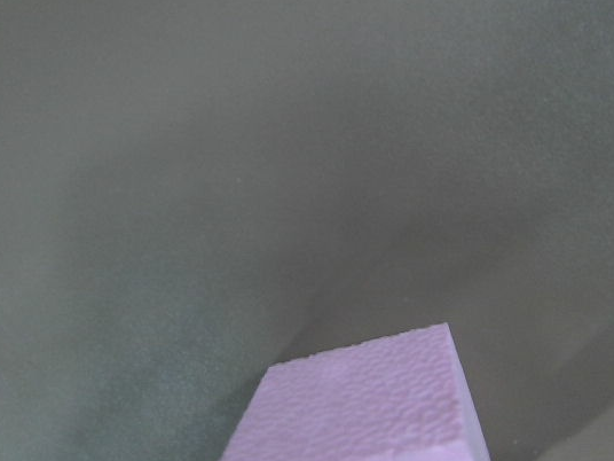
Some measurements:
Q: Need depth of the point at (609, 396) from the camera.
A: 16.0 cm from the camera.
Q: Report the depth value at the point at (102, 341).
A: It's about 18.8 cm away.
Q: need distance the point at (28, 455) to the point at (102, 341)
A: approx 6.2 cm
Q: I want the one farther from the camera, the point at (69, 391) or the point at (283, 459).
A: The point at (69, 391), by depth.
